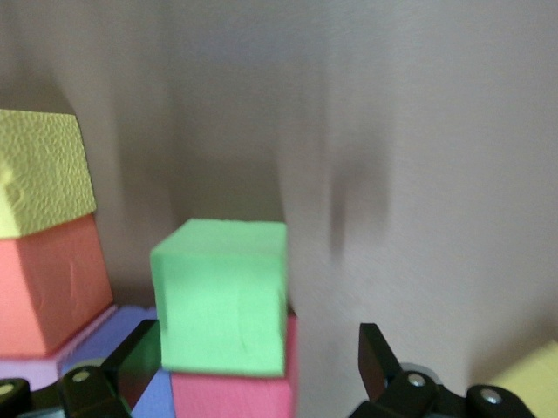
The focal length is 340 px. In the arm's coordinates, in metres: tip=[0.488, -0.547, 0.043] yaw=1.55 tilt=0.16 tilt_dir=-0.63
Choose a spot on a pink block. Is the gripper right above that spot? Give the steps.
Pink block: pixel (202, 395)
Where the gripper would land: (260, 340)
Offset right in the image ≈ -0.027 m
Offset up in the image ≈ -0.024 m
Image right, in the arm's axes = (cos(yaw), sin(yaw)) = (cos(1.55), sin(1.55)) = (0.021, 1.000)
Image up, in the arm's axes = (-sin(yaw), cos(yaw)) = (-1.000, 0.021)
Move = offset right × image right + offset up × image up = -0.027 × (0.021, 1.000) + (-0.024) × (-1.000, 0.021) = (0.023, -0.028) m
Goal = tip + move = (0.488, -0.547) + (0.023, -0.028) = (0.511, -0.575) m
Distance to move = √(0.023² + (-0.028)²) = 0.036 m
Lined up (within 0.02 m)? 0.036 ≥ 0.02, so no
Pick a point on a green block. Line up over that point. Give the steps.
Green block: pixel (220, 270)
Where the gripper would land: (260, 340)
Offset right in the image ≈ -0.014 m
Offset up in the image ≈ 0.041 m
Image right, in the arm's axes = (cos(yaw), sin(yaw)) = (cos(1.55), sin(1.55)) = (0.021, 1.000)
Image up, in the arm's axes = (-sin(yaw), cos(yaw)) = (-1.000, 0.021)
Move = offset right × image right + offset up × image up = -0.014 × (0.021, 1.000) + 0.041 × (-1.000, 0.021) = (-0.041, -0.013) m
Goal = tip + move = (0.488, -0.547) + (-0.041, -0.013) = (0.447, -0.560) m
Distance to move = √((-0.041)² + (-0.013)²) = 0.043 m
Already lined up (within 0.02 m)? 0.043 ≥ 0.02, so no
